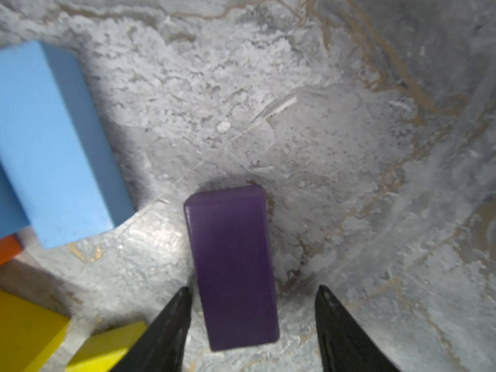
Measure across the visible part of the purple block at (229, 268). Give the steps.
Actual size ≈ 2.8 cm
Edge pixels: (196, 273), (271, 262)
Apparent size = √((271 - 196)² + (273 - 262)²) = 76 px
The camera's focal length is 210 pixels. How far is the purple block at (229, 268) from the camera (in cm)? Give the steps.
Distance from the camera = focal length × actual size / apparent size = 210 × 2.8 / 76 = 7.7 cm
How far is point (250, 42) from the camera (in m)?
0.080
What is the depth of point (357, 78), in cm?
8.5
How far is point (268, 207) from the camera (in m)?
0.092
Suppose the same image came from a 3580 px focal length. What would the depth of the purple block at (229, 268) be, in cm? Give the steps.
Distance from the camera = focal length × actual size / apparent size = 3580 × 2.8 / 76 = 131.9 cm
